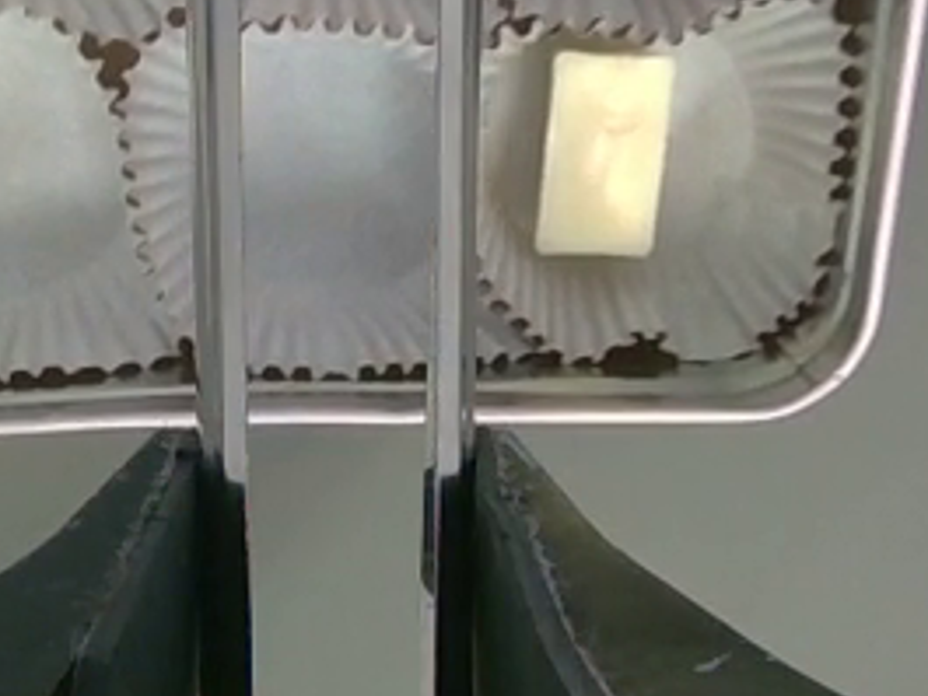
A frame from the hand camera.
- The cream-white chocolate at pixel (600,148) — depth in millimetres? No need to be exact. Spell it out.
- Two hundred thirty-seven millimetres
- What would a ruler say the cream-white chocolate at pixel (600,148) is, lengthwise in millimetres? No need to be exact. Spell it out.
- Thirty-five millimetres
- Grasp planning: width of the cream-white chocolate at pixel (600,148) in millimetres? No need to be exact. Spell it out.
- Twenty-one millimetres
